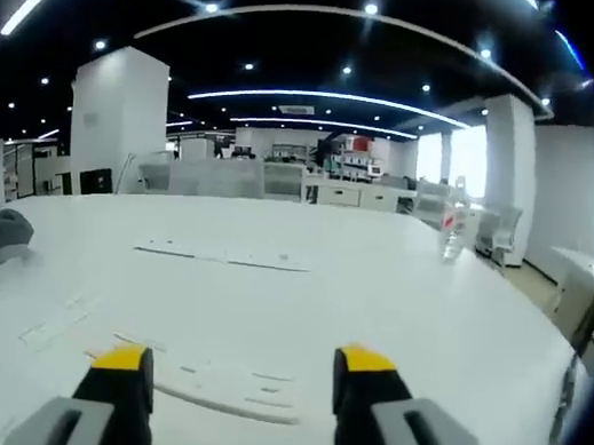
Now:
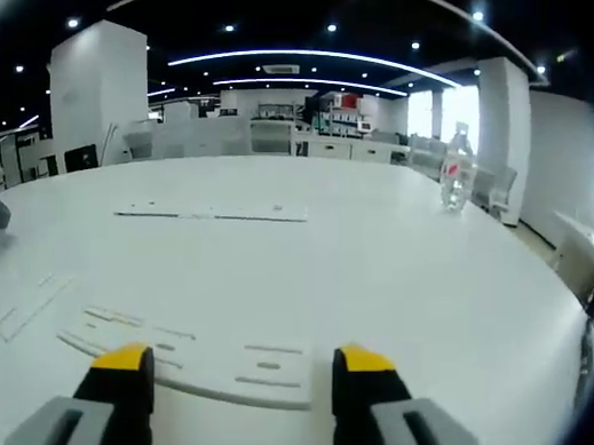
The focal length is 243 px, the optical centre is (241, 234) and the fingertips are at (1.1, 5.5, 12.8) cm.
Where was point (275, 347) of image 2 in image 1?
[274, 376]
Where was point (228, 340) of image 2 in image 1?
[236, 366]
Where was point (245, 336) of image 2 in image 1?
[252, 366]
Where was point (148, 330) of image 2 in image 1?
[170, 354]
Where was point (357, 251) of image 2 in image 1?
[354, 299]
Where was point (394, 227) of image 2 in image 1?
[390, 277]
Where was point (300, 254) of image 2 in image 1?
[302, 300]
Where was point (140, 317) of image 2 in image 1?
[163, 343]
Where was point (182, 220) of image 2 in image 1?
[198, 261]
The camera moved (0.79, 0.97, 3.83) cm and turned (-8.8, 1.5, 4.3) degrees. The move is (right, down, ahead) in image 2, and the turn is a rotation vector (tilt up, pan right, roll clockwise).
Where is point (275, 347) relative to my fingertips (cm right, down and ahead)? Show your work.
Same point in image 1: (274, 376)
Lens distortion: too large to triangulate
Depth ≈ 13.5 cm
Right of the camera ≈ 2.1 cm
Down from the camera ≈ 6.8 cm
Offset = (right, down, depth) − fingertips = (2.1, 6.8, 13.5) − (1.1, 5.5, 12.8) = (1.0, 1.3, 0.7) cm
Between the fingers? maybe
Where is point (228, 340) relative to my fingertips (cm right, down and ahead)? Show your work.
Same point in image 1: (236, 366)
Lens distortion: too large to triangulate
Depth ≈ 14.1 cm
Right of the camera ≈ -0.8 cm
Down from the camera ≈ 6.6 cm
Offset = (right, down, depth) − fingertips = (-0.8, 6.6, 14.1) − (1.1, 5.5, 12.8) = (-1.9, 1.1, 1.3) cm
Between the fingers? maybe
